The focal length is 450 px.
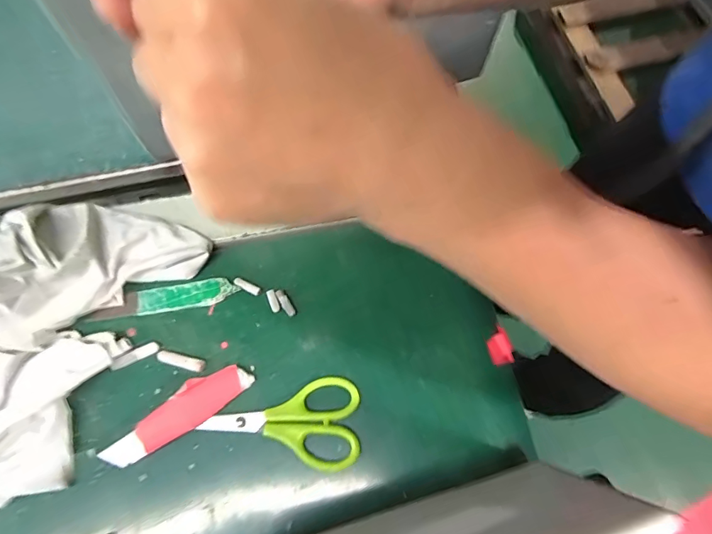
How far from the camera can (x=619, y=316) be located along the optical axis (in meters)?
0.140

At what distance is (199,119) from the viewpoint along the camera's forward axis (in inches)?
4.40

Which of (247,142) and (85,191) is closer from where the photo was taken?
(247,142)

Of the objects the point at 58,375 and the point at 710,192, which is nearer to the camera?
the point at 58,375

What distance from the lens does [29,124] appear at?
399 mm

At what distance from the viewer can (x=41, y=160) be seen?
1.279 feet

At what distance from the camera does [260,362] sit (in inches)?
12.77

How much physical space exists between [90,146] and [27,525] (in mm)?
294

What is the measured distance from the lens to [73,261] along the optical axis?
0.305 meters

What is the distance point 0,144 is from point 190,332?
261mm

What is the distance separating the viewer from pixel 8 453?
0.286m

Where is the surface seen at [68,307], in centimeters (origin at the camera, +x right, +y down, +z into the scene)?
(-20.1, 2.8, 30.9)

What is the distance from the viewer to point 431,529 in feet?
0.756

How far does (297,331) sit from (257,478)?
10.3 cm

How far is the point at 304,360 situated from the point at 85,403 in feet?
0.514

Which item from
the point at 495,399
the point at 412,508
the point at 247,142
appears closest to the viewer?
the point at 247,142

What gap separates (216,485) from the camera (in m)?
0.313

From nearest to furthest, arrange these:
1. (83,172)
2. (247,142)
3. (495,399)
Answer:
(247,142), (495,399), (83,172)

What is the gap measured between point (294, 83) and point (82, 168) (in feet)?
1.196

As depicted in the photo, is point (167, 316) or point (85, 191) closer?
point (167, 316)

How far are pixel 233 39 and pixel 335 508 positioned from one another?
28.4 cm

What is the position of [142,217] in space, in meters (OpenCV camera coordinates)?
(-0.166, -0.039, 0.343)

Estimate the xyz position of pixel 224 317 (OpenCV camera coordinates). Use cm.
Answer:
(-9.8, 3.8, 33.5)
